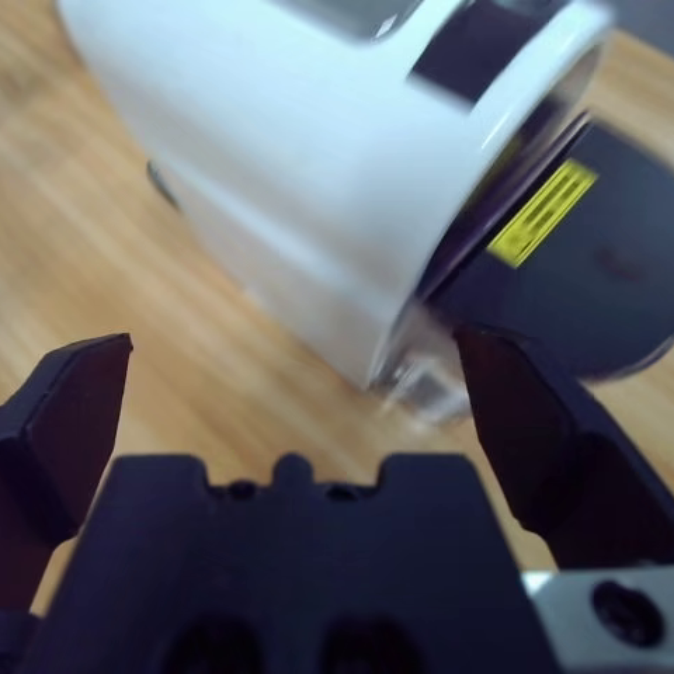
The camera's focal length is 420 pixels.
How far off is the yellow label located at (x=545, y=211) from whoever took this picture in centimeters? A rough figure will do. Number only.

15

